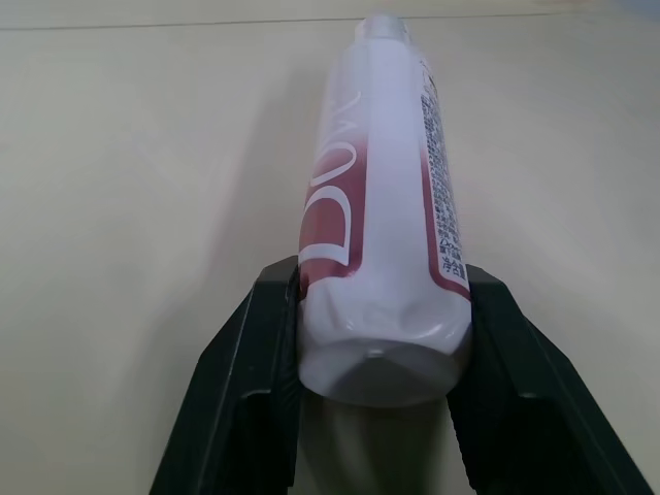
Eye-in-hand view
Could you figure out which of the surface at column 396, row 345 and the surface at column 149, row 358 is farther away? Of the surface at column 396, row 345 and the surface at column 149, row 358, the one farther from the camera is the surface at column 149, row 358.
What distance is the surface at column 263, row 116 from the camera at, in inches? Seen from the camera, the surface at column 263, row 116 lies at a depth of 6.6 inches.
Quick check: how far is the surface at column 396, row 345 from the surface at column 263, row 116, in inches? The distance separating the surface at column 396, row 345 and the surface at column 263, row 116 is roughly 5.1 inches.
Tell me the distance between the surface at column 369, row 476 and the surface at column 430, row 460. In inches, please. Going straight from the surface at column 369, row 476 to the surface at column 430, row 460 covers 0.5 inches.
What's the depth to the surface at column 430, row 460, in inches? As far as I can tell, the surface at column 430, row 460 is 3.2 inches from the camera.
I'd like the distance from the camera to the surface at column 279, row 277. In inches, please. Seen from the camera, the surface at column 279, row 277 lies at a depth of 3.1 inches.
Please report the distance between the lens and the surface at column 369, row 476. In inches, please. Seen from the camera, the surface at column 369, row 476 lies at a depth of 3.1 inches.
How far into the scene is the surface at column 326, row 443, counting from the camera, in inches? The surface at column 326, row 443 appears at a camera distance of 3.2 inches.
